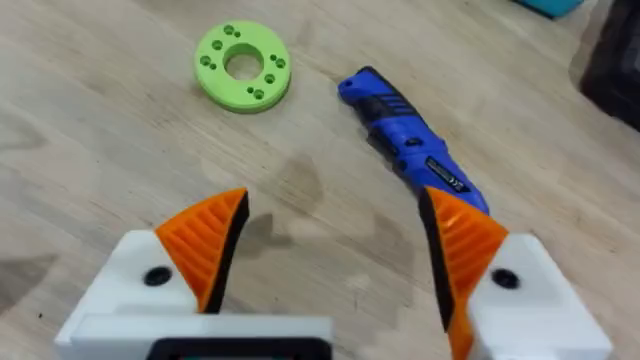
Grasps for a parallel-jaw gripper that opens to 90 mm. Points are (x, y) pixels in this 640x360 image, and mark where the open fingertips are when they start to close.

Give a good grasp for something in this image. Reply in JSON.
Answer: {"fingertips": [[184, 76], [245, 67]]}

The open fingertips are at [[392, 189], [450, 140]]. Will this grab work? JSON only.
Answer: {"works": true}

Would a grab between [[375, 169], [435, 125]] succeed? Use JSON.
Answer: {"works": true}

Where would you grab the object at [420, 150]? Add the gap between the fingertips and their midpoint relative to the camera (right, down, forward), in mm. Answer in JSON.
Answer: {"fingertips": [[370, 161], [429, 120]], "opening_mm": 80, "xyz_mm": [78, -35, 373]}

